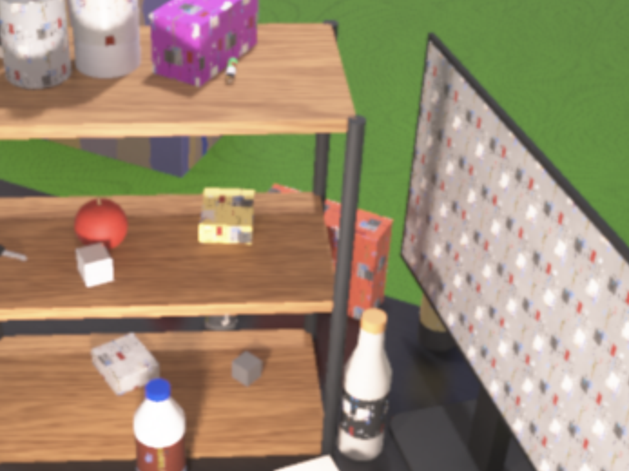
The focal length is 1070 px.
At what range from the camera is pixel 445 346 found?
1646mm

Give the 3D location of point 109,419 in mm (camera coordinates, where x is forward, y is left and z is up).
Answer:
(1472, 285, -256)

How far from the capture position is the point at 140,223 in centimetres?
141.5

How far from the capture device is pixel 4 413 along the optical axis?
1467mm

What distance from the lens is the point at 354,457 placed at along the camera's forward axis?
146.1cm

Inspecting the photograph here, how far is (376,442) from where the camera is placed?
4.761ft

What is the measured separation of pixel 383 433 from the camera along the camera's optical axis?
1465 mm

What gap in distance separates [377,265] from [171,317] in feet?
1.092

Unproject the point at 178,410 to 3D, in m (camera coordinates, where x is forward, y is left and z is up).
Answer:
(1.330, 0.170, -0.219)

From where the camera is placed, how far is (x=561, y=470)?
47.68 inches

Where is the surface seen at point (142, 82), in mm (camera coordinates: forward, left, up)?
(1203, 195, 174)

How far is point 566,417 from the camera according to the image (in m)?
1.182

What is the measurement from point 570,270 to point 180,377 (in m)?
0.641

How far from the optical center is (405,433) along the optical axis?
1.493 metres
